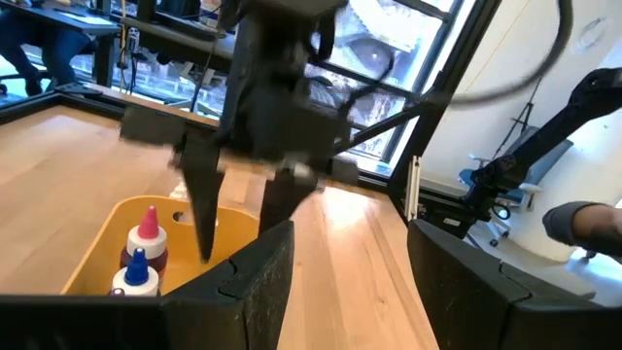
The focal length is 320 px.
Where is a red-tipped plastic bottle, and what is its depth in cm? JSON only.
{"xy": [148, 234], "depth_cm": 23.8}
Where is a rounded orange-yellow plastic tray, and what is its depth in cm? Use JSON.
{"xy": [89, 281], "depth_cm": 23.3}
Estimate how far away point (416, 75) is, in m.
3.242
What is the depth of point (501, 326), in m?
0.059
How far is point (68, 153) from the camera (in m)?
0.471
